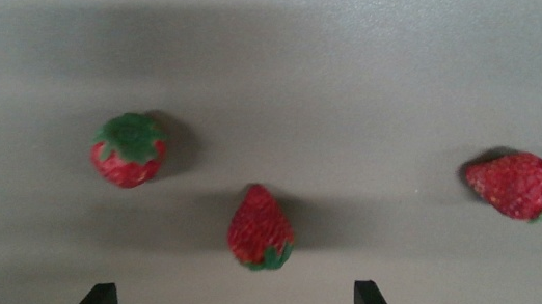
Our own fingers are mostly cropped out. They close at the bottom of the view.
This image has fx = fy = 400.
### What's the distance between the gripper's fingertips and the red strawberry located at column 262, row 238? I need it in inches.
Approx. 1.0 inches

